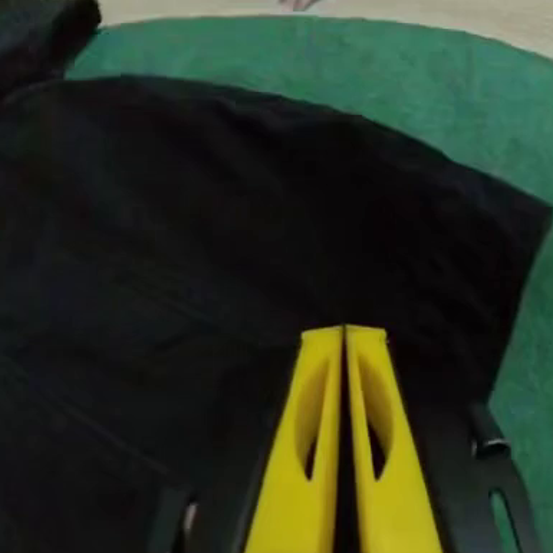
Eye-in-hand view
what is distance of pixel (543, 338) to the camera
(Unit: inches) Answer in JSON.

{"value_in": 5.8}

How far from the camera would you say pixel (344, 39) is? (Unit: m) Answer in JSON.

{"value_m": 0.271}

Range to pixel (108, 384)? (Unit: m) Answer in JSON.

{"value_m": 0.183}

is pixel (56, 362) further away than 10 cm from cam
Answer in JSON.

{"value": true}

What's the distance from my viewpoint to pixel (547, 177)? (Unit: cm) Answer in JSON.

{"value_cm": 18.0}

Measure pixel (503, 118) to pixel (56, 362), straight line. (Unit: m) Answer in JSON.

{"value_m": 0.280}

